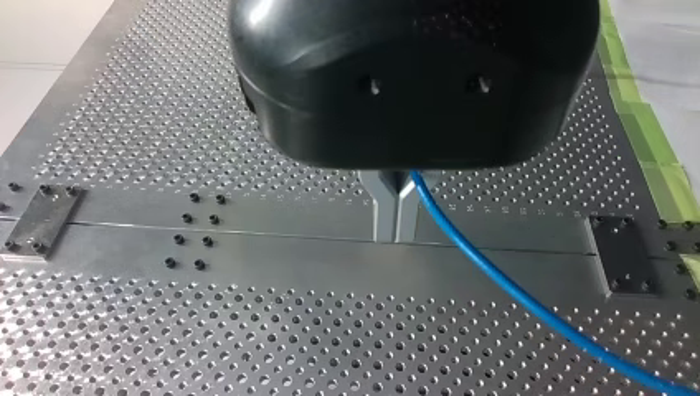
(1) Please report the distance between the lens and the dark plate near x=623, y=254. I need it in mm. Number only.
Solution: 532
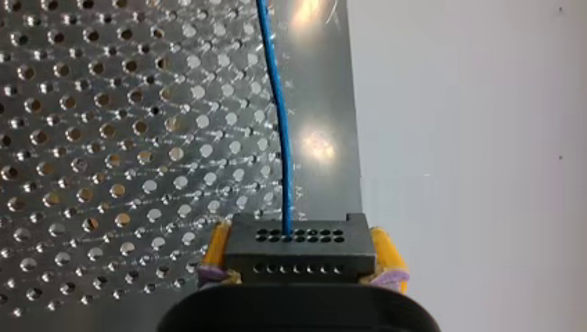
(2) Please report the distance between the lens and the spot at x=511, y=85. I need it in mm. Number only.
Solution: 350
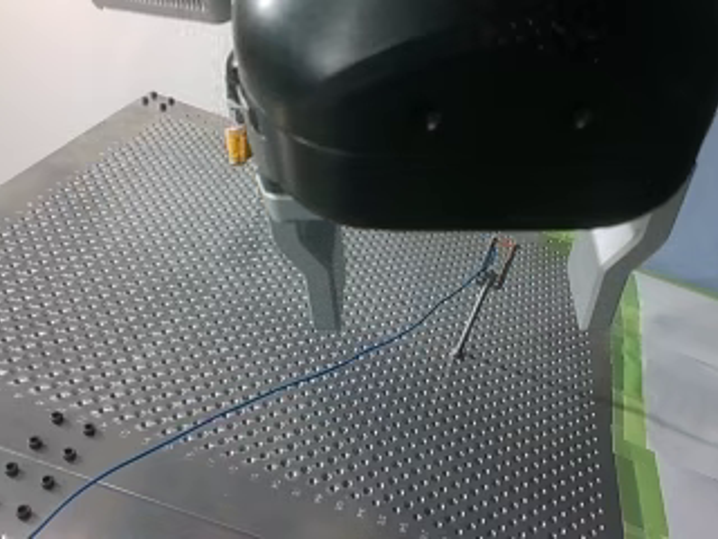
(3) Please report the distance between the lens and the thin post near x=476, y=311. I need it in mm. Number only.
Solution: 781
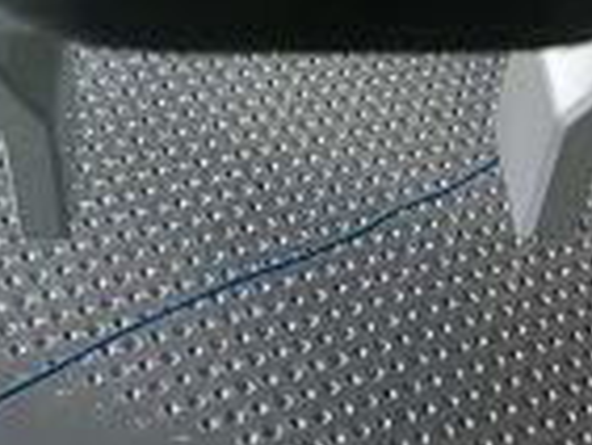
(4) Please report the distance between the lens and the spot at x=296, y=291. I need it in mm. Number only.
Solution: 691
